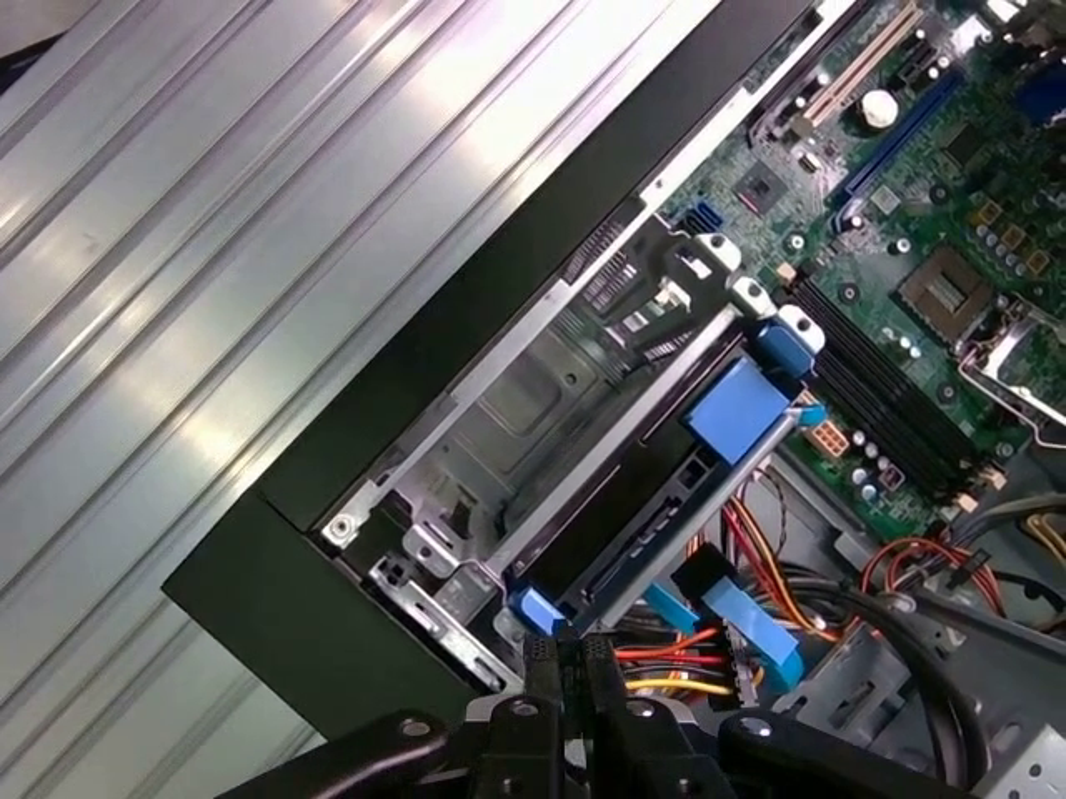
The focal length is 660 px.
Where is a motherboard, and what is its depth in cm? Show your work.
Pixel: (890, 192)
Edges: (820, 56), (1028, 445)
Size in the image = √((1028 - 820)² + (445 - 56)²) = 441 px
Real size ≈ 23.7 cm
Depth = focal length · real size / size in the image = 660 · 23.7 / 441 = 35.5 cm
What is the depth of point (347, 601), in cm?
17.2
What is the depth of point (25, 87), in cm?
33.8
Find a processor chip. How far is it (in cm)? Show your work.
Pixel: (945, 290)
Edges: (921, 267), (976, 322)
Size in the image = √((976 - 921)² + (322 - 267)²) = 78 px
Real size ≈ 4.2 cm
Depth = focal length · real size / size in the image = 660 · 4.2 / 78 = 35.5 cm
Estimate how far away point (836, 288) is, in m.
0.350
